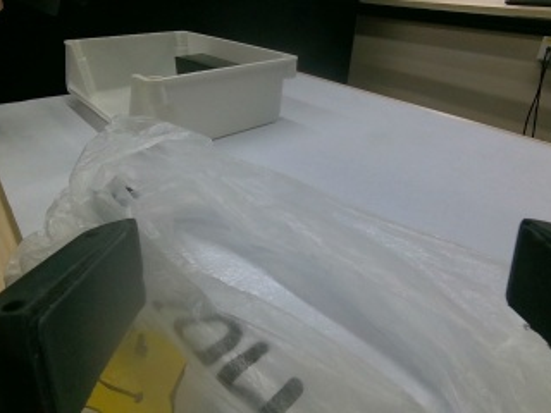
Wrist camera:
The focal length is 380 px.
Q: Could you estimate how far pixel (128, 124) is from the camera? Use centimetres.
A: 31.7 centimeters
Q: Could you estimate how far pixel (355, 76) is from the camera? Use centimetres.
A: 170.8 centimeters
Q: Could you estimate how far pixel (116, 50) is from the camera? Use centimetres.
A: 58.3 centimeters
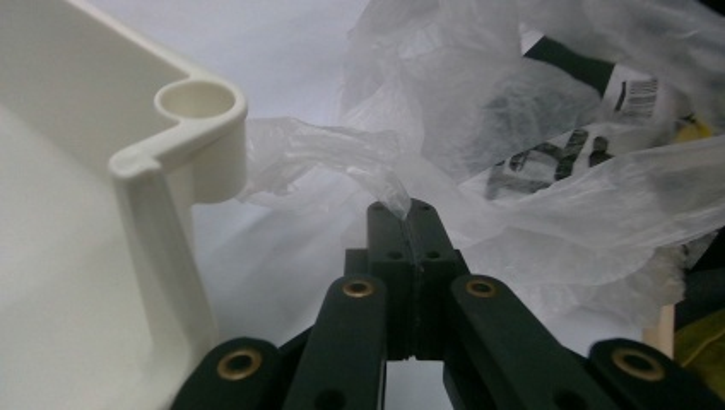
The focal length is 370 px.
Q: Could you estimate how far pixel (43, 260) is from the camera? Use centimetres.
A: 13.1 centimeters
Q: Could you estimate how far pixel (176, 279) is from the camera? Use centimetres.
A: 8.0 centimeters
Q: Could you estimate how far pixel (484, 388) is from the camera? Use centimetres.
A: 6.5 centimeters
